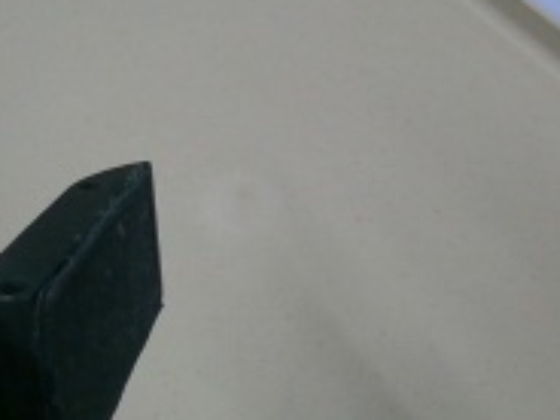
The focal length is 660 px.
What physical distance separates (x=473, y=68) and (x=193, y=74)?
0.100 m

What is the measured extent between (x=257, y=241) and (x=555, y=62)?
13.1 centimetres

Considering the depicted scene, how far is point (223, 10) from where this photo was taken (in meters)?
0.245

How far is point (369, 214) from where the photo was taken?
7.75 inches

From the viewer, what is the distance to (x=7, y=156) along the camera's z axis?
0.205 m

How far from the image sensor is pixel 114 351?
8.4 centimetres

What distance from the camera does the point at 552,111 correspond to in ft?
0.728

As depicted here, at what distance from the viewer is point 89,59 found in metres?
0.229

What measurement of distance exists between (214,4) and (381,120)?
8.1cm

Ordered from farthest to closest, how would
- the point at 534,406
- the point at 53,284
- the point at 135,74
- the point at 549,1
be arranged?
1. the point at 549,1
2. the point at 135,74
3. the point at 534,406
4. the point at 53,284

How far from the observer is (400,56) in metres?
0.234

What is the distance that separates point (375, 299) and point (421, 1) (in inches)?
5.16

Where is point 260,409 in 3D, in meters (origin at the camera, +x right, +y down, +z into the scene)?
(-0.004, 0.048, 0.165)

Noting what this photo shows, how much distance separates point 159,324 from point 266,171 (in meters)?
0.056

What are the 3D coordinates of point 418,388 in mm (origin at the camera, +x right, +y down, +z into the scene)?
(35, 45, 168)

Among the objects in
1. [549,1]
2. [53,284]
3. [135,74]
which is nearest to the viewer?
[53,284]

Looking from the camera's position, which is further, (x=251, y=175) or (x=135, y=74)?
(x=135, y=74)

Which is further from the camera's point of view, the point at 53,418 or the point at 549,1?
the point at 549,1

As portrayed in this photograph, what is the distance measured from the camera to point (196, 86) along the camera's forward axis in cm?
22.3

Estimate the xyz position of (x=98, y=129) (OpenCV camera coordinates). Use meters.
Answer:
(-0.057, -0.026, 0.212)

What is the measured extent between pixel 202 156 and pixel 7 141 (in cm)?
5.9

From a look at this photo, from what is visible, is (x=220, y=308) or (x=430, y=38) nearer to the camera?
(x=220, y=308)

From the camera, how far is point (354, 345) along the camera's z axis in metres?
0.174
